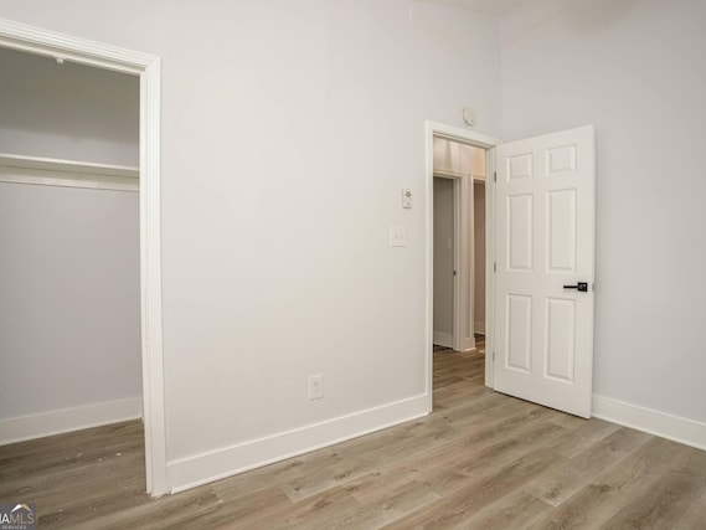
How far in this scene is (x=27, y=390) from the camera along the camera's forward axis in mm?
2394

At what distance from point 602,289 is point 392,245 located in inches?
62.7

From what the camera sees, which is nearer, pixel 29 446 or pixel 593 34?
pixel 29 446

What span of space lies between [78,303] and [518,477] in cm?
297

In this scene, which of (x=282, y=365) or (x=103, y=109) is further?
(x=103, y=109)

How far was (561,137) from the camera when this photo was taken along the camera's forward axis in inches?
106

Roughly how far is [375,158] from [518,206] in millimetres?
1316

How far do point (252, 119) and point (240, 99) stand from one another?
0.38ft

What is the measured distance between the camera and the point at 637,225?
2.52 meters

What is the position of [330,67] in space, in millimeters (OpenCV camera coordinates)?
(-141, -1246, 2319)

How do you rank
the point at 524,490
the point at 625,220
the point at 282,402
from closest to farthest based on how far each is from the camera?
the point at 524,490, the point at 282,402, the point at 625,220

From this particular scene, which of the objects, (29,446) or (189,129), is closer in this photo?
(189,129)

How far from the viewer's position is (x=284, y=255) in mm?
2165

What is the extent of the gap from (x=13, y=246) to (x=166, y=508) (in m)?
1.93

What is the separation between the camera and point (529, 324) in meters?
2.96

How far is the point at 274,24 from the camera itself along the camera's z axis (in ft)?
6.92

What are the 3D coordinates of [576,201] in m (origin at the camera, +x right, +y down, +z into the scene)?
(1.62, -0.46, 2.65)

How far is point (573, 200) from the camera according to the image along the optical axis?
266 cm

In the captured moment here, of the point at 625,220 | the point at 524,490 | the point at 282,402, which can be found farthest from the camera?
the point at 625,220

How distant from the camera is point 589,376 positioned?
2618 millimetres

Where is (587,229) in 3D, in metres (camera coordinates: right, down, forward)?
(1.66, -0.26, 2.60)

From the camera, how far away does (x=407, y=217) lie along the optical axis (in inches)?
105

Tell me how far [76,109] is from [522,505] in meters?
3.60
